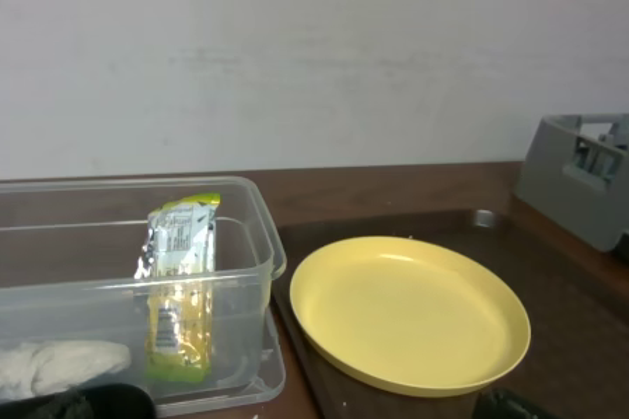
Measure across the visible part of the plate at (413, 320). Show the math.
Physical size ~ 18.0 cm
Opposite edges: (292, 283), (526, 350)
Size in pixels = sqrt((526 - 292)**2 + (350 - 283)**2) = 243 px
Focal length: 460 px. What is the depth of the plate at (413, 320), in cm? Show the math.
Distance = focal length * physical size / size in pixels = 460 * 18.0 / 243 = 34.1 cm
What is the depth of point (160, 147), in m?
0.576
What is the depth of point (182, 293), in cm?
24.4
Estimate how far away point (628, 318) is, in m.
0.382
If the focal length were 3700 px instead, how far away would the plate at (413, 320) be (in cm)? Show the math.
Distance = focal length * physical size / size in pixels = 3700 * 18.0 / 243 = 274.1 cm
